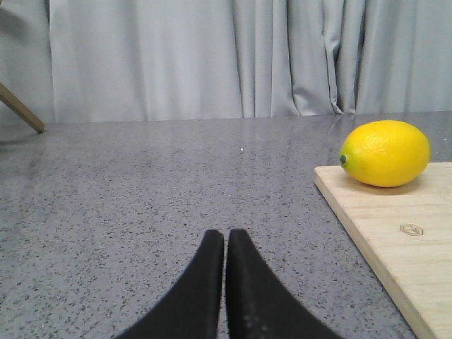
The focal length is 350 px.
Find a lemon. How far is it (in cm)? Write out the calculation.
Location: (385, 153)
Opposite edges: (340, 153), (429, 153)
Size in the image = 429 - 340 = 89 px
Actual size ~ 7.9 cm
Depth = focal length * actual size / size in the image = 350 * 7.9 / 89 = 31.1 cm
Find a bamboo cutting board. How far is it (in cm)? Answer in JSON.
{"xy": [399, 226], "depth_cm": 27.7}
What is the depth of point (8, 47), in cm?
64.2
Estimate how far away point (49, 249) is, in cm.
29.2
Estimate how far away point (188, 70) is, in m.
0.682
